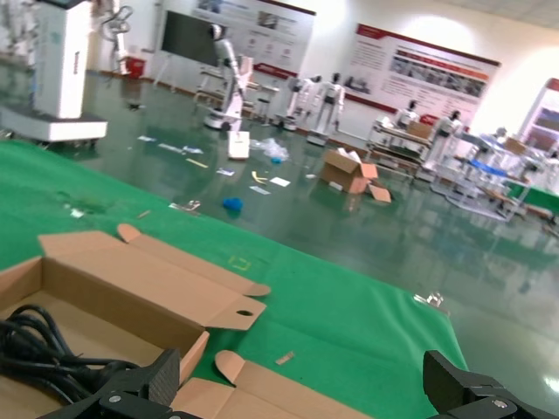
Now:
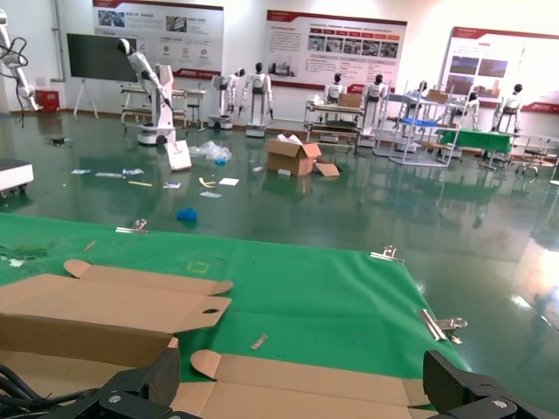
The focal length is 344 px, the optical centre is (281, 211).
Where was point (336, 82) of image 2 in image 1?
[410, 108]
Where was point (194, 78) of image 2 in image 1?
[271, 75]
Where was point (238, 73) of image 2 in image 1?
[314, 79]
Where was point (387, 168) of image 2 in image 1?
[441, 206]
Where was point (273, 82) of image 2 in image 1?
[347, 95]
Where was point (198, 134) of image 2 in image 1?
[261, 129]
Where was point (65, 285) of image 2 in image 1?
[115, 248]
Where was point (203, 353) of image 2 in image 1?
[229, 354]
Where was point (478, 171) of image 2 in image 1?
[539, 234]
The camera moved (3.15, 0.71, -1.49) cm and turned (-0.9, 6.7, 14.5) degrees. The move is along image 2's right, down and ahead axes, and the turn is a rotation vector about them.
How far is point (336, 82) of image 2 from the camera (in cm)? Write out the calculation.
In image 1: (410, 108)
Lens distortion: small
Corrected for the turn = (410, 108) rotated by (0.9, -6.7, -14.5) degrees = (337, 82)
Shift in x = 337 - 336 = 1 px, too small to triangulate
Estimated depth ~ 624.9 cm
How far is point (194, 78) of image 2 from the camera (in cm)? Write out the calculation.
In image 1: (271, 75)
Lens distortion: small
Corrected for the turn = (271, 75) rotated by (0.9, -6.7, -14.5) degrees = (195, 79)
Shift in x = 195 - 194 = 1 px, too small to triangulate
Estimated depth ~ 650.7 cm
